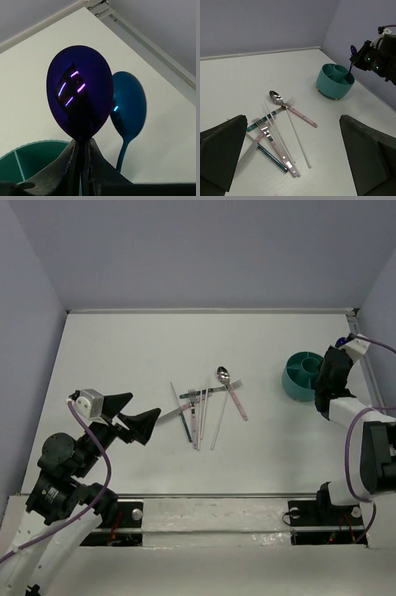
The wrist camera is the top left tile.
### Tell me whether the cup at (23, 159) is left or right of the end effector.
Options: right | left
left

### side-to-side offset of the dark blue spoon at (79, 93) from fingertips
left by 0.1 cm

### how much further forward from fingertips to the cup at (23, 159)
2.2 cm

